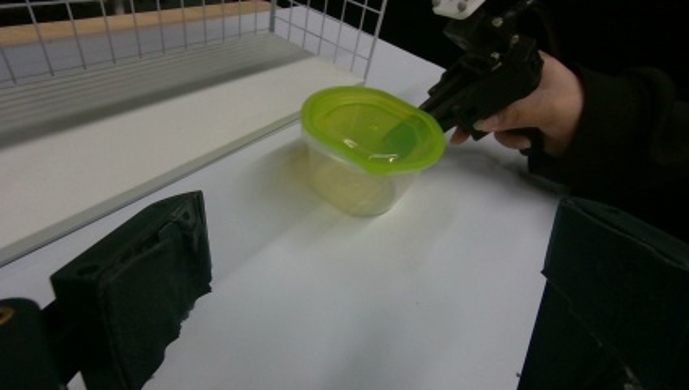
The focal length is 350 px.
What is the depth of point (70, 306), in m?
0.053
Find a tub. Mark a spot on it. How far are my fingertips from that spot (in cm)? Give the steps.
Where the fingertips would meet: at (374, 218), depth ~ 11.4 cm
Tub: at (369, 145), depth ~ 28.1 cm
Forward = object depth - fingertip depth = 28.1 - 11.4 = 16.7 cm
Right of the fingertips ~ 1.0 cm
Down from the fingertips ~ -4.7 cm
Straight-line distance = sqrt(forward**2 + right**2 + down**2) = sqrt(16.7**2 + 1.0**2 + (-4.7)**2) = 17.4 cm
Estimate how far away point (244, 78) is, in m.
0.356
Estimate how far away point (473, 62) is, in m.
0.290
